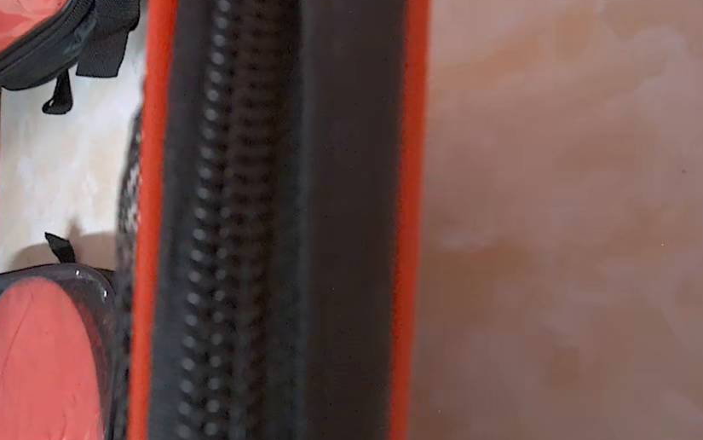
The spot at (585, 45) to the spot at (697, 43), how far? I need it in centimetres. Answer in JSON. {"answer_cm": 2.2}
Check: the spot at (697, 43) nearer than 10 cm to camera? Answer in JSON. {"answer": false}
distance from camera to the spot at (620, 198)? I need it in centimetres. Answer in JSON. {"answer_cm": 15.5}
